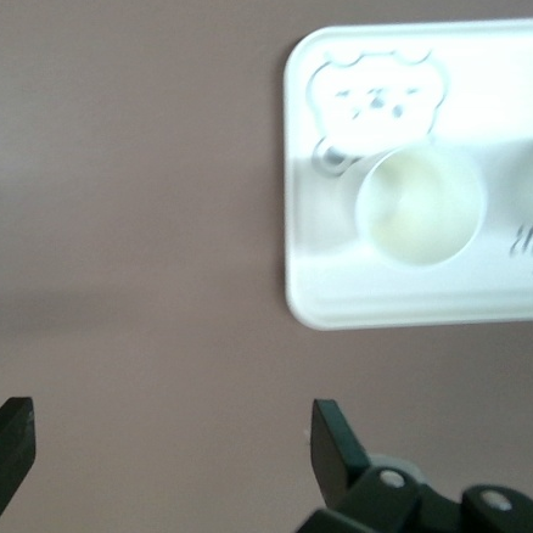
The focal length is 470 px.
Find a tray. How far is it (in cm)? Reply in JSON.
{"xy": [491, 69], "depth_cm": 34.4}
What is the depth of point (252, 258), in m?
0.37
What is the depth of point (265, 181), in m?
0.36
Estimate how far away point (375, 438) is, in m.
0.40
